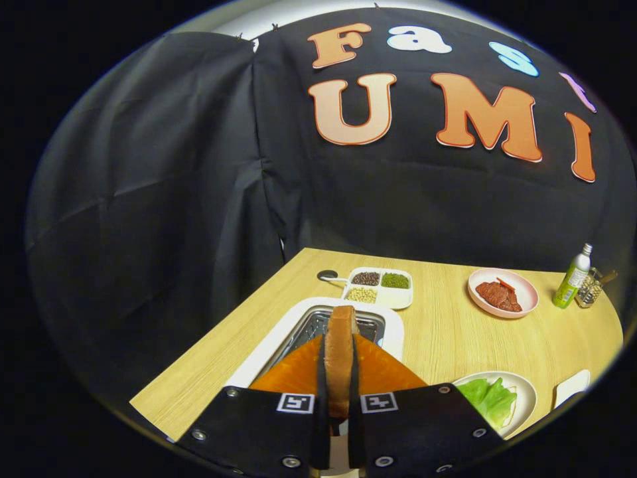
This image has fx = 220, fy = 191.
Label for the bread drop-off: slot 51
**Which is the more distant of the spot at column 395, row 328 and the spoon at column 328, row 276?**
spoon

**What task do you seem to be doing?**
You seem to be handling a piece of bread while preparing food at the table.

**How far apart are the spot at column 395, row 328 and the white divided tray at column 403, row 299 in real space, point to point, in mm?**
293

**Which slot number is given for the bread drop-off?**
The bread drop-off is slot 51.

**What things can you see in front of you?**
There is a wooden table with a divided dish of small foods, a spoon, a bowl of reddish food, a plate of green leaves, a bottle, a white-rimmed metal container and a piece of bread in the gripper, with large letters on a curtain behind.

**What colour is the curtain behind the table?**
Black

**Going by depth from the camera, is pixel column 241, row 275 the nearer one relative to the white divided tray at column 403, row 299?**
no

